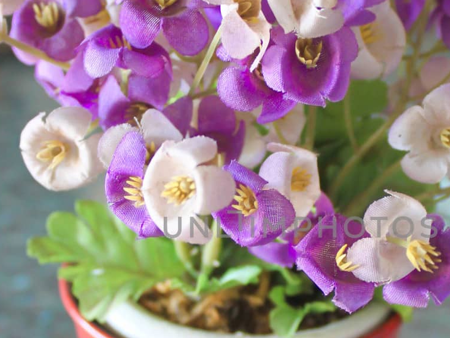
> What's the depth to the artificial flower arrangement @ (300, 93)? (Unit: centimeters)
That's 43.7cm.
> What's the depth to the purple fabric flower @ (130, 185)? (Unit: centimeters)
That's 44.9cm.
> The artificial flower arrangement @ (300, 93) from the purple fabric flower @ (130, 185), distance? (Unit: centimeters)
It comes to 5.4cm.
